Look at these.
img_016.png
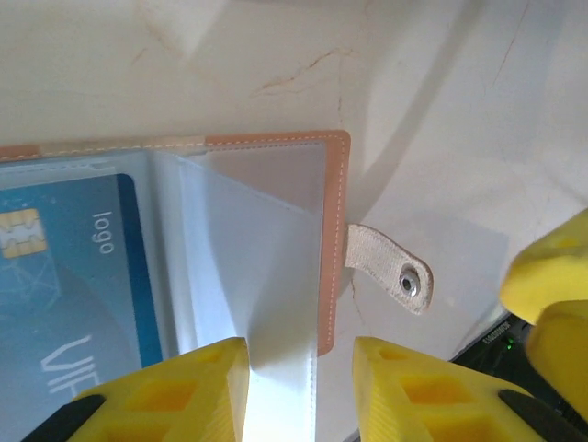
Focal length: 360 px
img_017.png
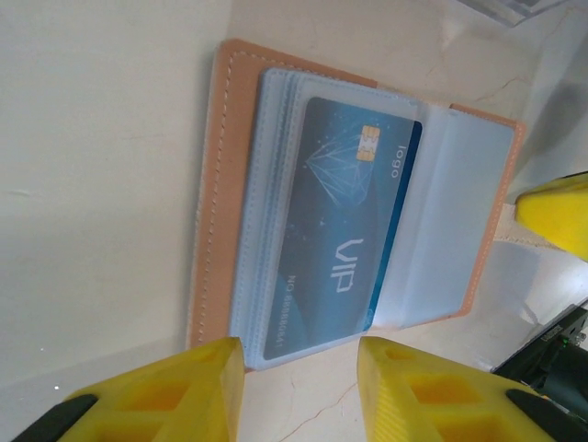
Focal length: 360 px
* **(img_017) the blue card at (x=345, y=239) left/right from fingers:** Right by 16 mm
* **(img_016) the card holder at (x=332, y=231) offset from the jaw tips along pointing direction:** 68 mm
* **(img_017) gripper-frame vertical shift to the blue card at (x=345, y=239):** Up by 11 mm
